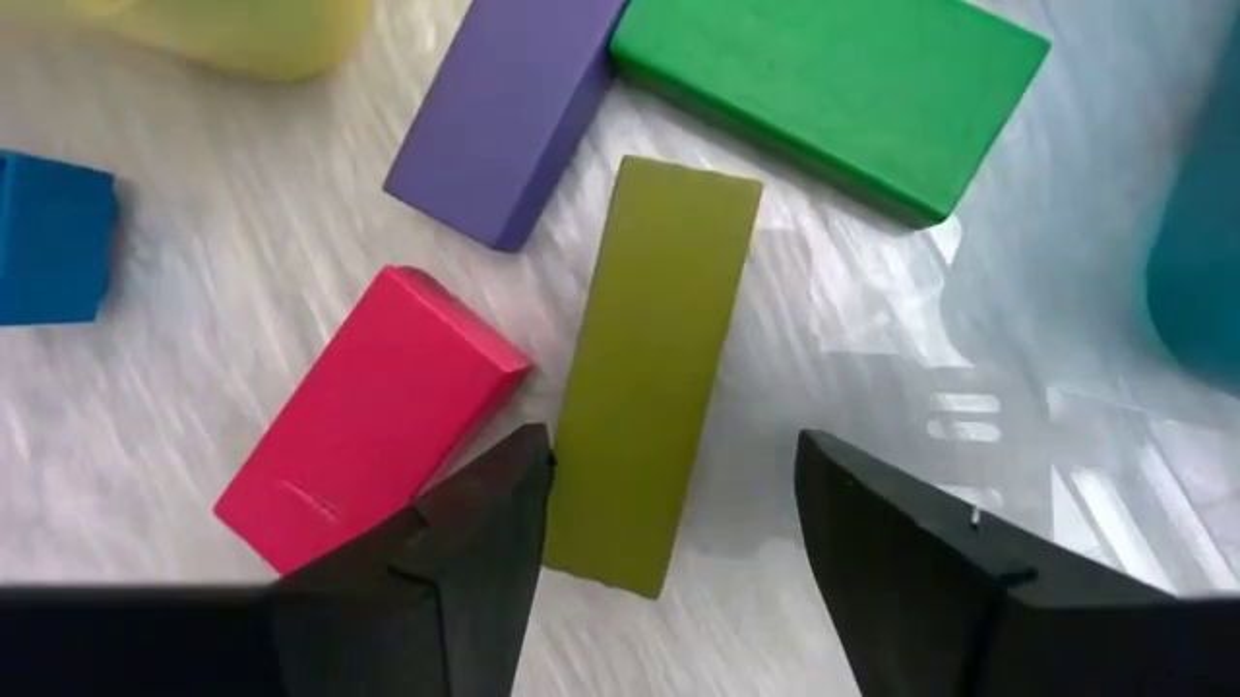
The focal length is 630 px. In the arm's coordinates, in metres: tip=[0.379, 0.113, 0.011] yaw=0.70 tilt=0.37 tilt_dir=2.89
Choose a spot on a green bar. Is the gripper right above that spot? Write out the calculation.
Green bar: at (682, 213)
Spot straight below the gripper: (682, 456)
Gap right in the image ≈ 0.000 m
Gap up in the image ≈ 0.040 m
Image right, in the arm's axes = (cos(yaw), sin(yaw)) = (cos(0.70), sin(0.70)) = (0.765, 0.644)
Image up, in the arm's axes = (-sin(yaw), cos(yaw)) = (-0.644, 0.765)
Move = gap right × image right + gap up × image up = 0.000 × (0.765, 0.644) + 0.040 × (-0.644, 0.765) = (-0.026, 0.031) m
New position = tip + move = (0.379, 0.113) + (-0.026, 0.031) = (0.353, 0.144) m
Length of the move = √((-0.026)² + 0.031²) = 0.040 m
Lined up (within 0.02 m)? 0.040 ≥ 0.02, so no
